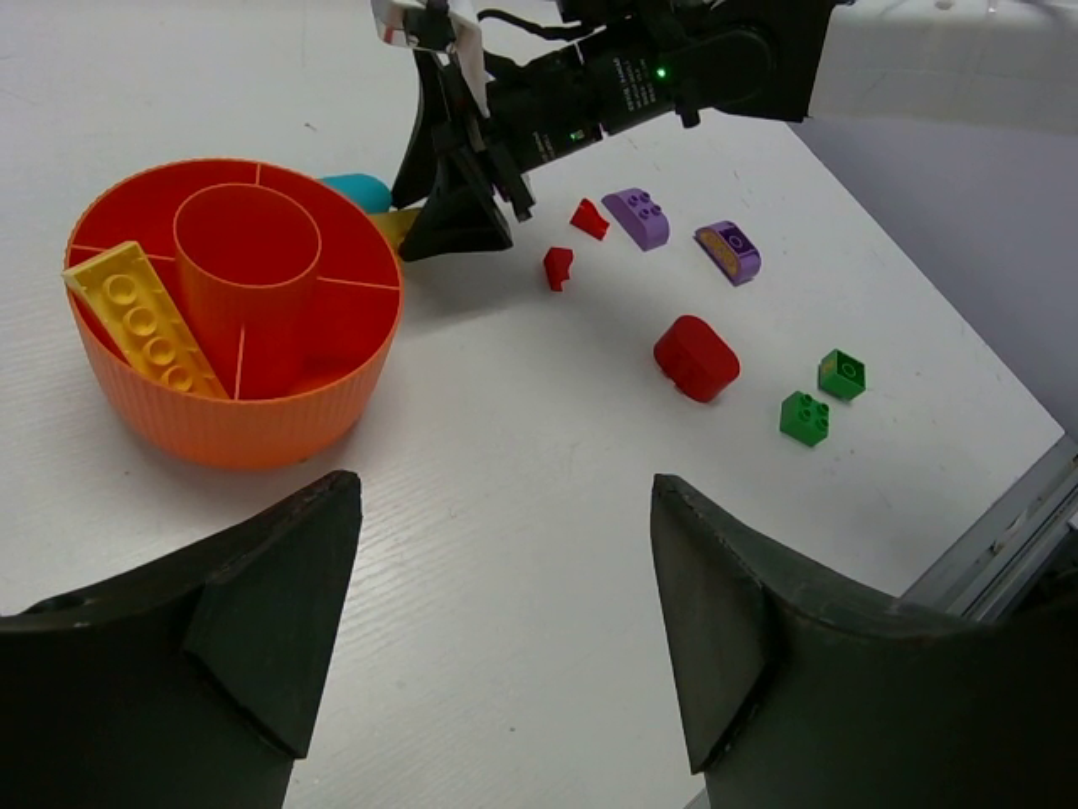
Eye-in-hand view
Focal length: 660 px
Operator: Looking at a transparency of this image from its reverse side, is the central cup to the right or left?
Robot: right
Operator: Which side edge of the image is the round orange ribbed dish near [346, 329] close to, right or left?
Robot: left
Operator: If the picture were mirrored horizontally, on which side of the central cup would the red rounded block near [694, 354] show up, right or left?
Robot: left
